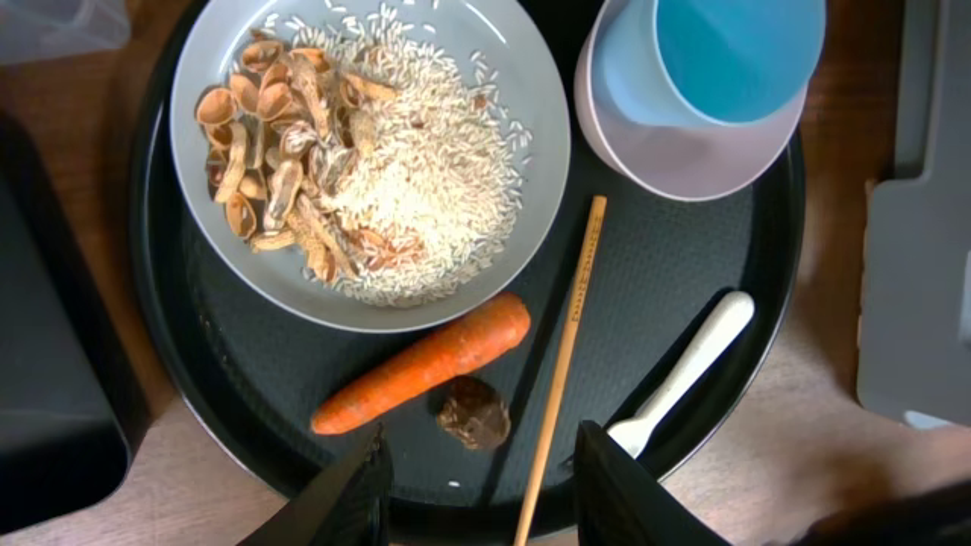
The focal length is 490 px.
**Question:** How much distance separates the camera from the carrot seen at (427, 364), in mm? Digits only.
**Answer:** 257

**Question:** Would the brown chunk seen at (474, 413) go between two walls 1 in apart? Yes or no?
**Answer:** No

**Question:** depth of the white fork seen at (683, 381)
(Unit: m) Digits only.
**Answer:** 0.311

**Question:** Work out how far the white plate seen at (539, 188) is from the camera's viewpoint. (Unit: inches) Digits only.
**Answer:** 10.5

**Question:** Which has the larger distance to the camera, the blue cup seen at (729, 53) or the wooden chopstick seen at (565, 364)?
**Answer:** wooden chopstick

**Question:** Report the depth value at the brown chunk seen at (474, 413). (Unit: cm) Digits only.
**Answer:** 27.2

